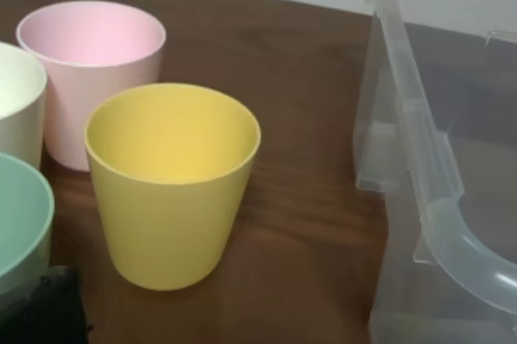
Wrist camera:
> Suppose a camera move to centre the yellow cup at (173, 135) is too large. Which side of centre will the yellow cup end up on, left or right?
right
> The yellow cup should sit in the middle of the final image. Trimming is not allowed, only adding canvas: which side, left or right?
left
